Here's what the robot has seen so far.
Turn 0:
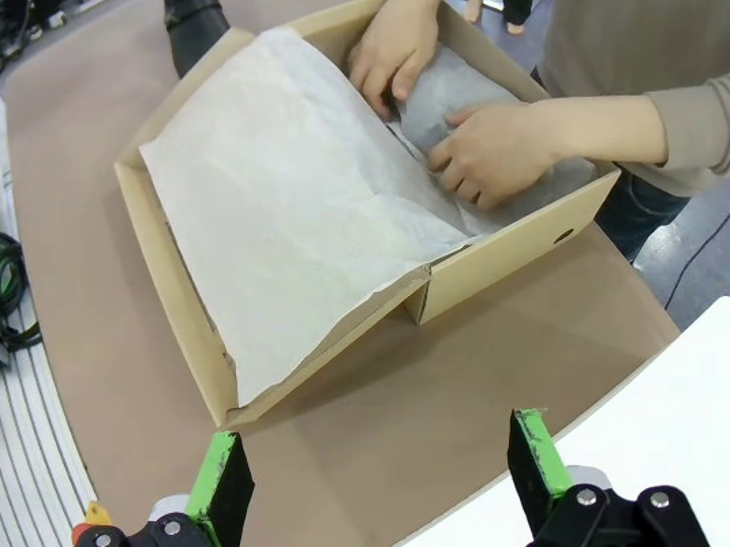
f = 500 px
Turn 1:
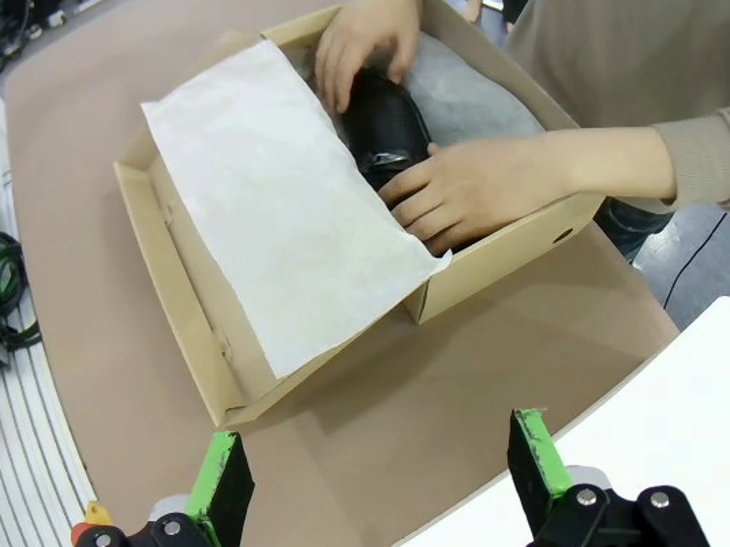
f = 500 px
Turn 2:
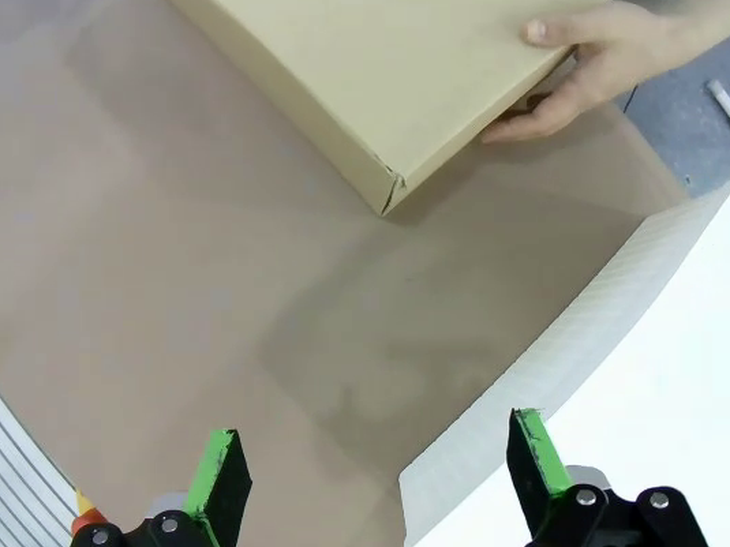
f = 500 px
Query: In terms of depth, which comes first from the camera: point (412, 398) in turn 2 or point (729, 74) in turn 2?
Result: It's point (412, 398) in turn 2.
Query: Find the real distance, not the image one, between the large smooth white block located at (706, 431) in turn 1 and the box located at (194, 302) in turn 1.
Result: Just about 489mm.
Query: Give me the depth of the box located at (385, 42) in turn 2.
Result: Depth: 265mm.
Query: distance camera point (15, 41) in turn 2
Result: The camera is 450mm from point (15, 41) in turn 2.
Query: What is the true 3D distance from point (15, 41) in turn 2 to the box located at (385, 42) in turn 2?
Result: Around 497mm.
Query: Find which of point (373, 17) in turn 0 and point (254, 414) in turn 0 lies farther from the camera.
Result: point (373, 17) in turn 0
